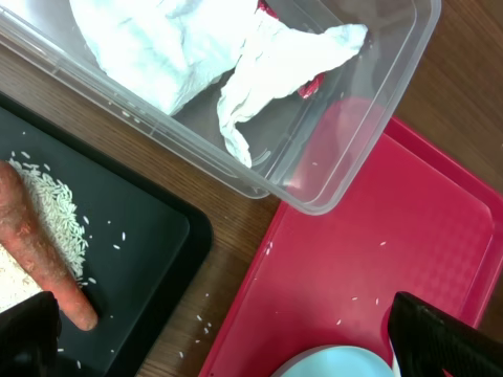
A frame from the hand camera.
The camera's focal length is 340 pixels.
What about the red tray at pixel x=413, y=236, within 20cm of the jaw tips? No
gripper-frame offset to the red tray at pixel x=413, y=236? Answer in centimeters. 20.5 right, 13.8 down, 24.2 forward
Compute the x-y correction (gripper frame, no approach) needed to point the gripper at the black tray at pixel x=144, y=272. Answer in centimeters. 7.0 left, 11.8 down
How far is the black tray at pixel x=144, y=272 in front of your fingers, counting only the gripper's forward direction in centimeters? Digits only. 15.7
